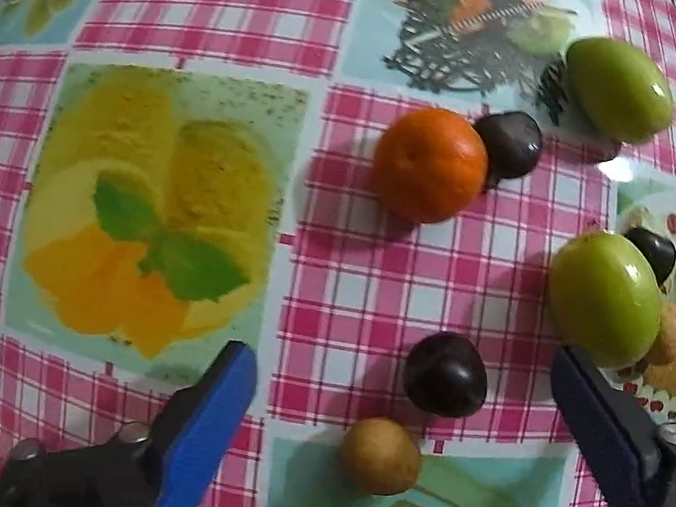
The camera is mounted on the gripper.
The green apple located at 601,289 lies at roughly 12.3 cm from the camera.
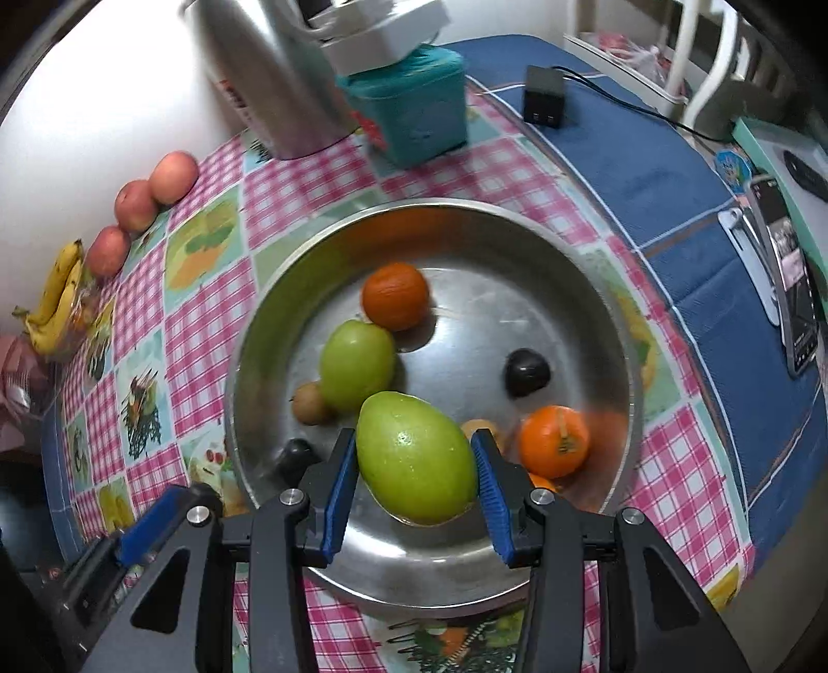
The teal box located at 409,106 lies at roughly 16.5 cm from the camera.
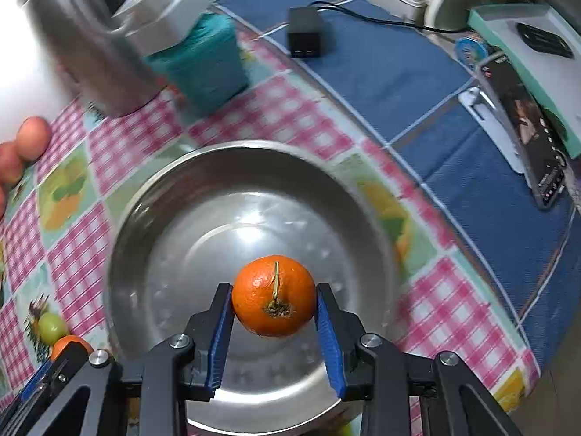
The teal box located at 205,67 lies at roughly 21.0 cm from the camera.
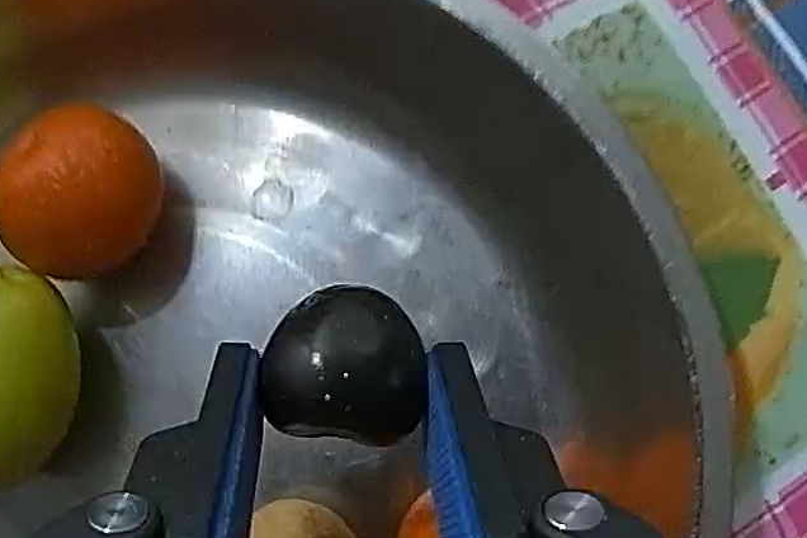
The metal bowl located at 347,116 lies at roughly 18.1 cm from the camera.
